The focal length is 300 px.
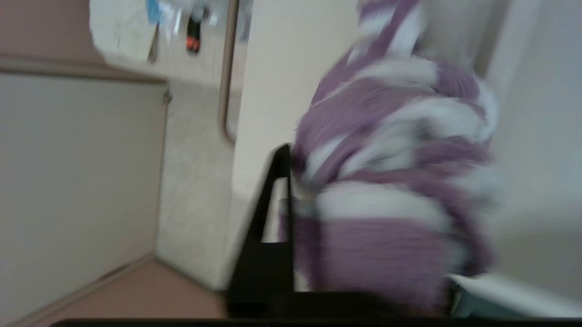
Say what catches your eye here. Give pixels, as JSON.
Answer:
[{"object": "towel", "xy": [386, 191]}]

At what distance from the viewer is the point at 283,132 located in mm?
323

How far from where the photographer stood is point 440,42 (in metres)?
0.237
